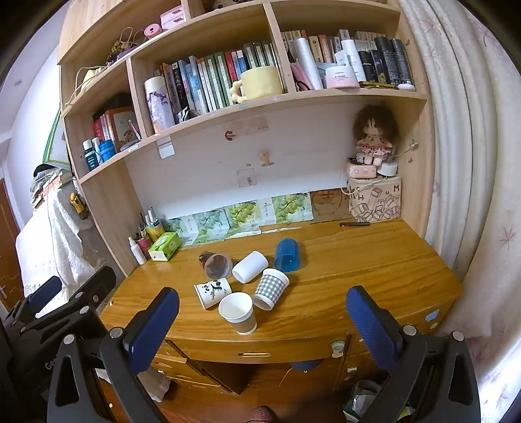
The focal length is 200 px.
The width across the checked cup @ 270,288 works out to 6 centimeters.
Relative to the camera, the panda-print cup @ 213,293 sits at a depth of 48 centimeters.
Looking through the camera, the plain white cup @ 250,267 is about 55 centimeters away.
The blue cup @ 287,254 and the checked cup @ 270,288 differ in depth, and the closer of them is the checked cup.
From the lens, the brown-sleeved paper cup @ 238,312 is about 38 centimeters away.
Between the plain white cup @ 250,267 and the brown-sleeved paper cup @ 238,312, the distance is 18 centimeters.
